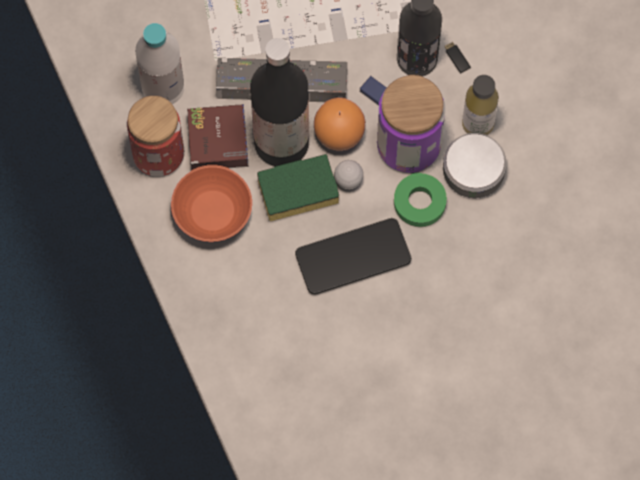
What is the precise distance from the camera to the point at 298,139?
302.8 cm

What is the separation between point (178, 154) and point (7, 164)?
101.8 cm

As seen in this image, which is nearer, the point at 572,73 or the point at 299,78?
the point at 299,78

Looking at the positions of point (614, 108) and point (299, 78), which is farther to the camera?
point (614, 108)

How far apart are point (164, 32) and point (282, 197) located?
10.75 inches

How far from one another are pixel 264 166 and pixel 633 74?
1.728 ft

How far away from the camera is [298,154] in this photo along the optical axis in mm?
3076

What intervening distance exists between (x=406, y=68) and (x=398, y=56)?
0.020 meters

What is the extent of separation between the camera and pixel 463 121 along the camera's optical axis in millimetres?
3101

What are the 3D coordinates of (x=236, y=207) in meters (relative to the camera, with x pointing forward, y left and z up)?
(3.073, 0.113, 0.044)

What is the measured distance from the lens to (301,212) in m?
3.071

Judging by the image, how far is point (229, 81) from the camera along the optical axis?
3105mm

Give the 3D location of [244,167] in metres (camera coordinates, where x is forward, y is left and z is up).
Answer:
(3.100, 0.103, 0.099)

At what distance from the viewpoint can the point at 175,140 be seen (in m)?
3.009

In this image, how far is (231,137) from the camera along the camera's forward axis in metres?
3.083

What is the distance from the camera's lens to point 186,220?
3.061 meters
